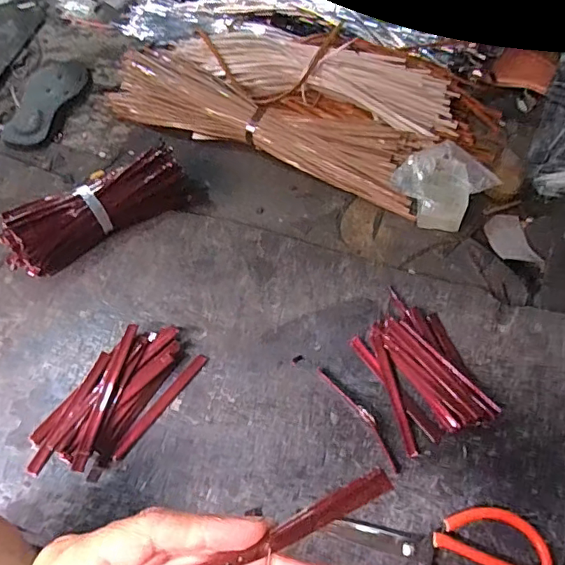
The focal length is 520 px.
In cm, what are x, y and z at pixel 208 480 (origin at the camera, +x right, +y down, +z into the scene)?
(-7.7, 20.7, 54.2)

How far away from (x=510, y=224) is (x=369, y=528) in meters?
0.491

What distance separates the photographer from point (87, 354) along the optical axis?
0.620 m

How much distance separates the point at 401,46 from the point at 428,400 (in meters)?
0.634

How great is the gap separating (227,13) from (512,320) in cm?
77.6

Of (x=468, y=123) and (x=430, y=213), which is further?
(x=468, y=123)

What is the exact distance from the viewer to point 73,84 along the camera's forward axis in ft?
3.018

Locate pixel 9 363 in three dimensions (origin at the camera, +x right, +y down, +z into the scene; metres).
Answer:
(-0.324, 0.096, 0.618)

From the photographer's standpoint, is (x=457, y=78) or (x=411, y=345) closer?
(x=411, y=345)

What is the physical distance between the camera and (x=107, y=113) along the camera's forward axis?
0.894 m

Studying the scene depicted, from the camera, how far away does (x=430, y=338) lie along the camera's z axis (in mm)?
611

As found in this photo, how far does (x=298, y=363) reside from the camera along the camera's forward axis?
0.613 m

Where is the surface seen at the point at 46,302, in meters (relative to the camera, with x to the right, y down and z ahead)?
(-0.302, 0.025, 0.665)

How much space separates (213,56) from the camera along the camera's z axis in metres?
0.875

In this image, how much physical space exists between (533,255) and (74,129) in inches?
29.13

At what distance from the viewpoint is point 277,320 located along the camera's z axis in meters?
0.641

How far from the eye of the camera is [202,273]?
2.214 feet

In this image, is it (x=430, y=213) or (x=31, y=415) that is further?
(x=430, y=213)

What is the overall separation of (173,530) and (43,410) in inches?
16.74

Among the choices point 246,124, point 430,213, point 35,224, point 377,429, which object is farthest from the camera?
point 246,124

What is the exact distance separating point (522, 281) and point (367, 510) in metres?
0.368

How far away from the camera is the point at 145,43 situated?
101.7cm

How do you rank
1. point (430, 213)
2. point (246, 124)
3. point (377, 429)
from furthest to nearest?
point (246, 124) → point (430, 213) → point (377, 429)
